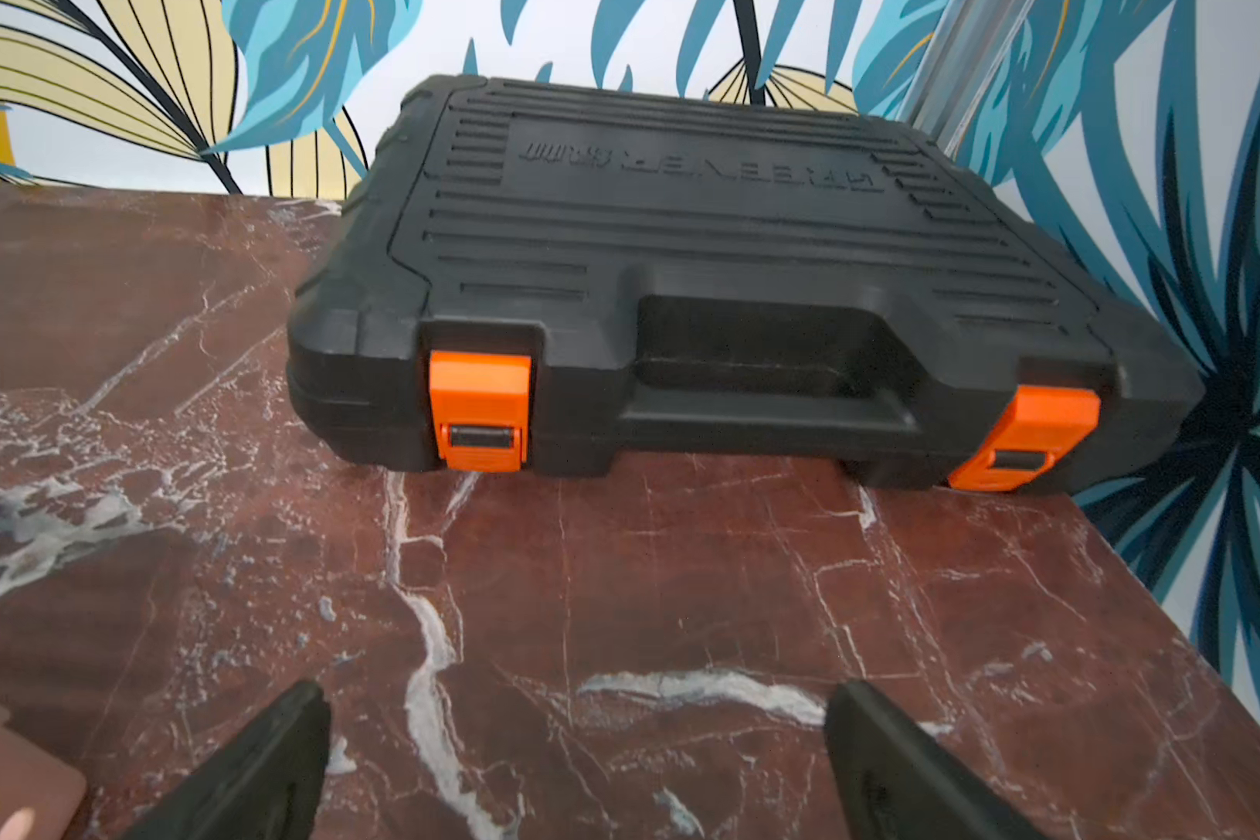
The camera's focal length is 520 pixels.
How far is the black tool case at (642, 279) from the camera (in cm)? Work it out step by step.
Actual size ≈ 34.3 cm
Endpoints: (315, 269), (1111, 295)
Size in the image = √((1111 - 315)² + (295 - 269)²) = 796 px
Depth = focal length × actual size / size in the image = 520 × 34.3 / 796 = 22.4 cm
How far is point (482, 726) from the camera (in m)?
0.17
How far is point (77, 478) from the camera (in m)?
0.21
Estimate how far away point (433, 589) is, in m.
0.20
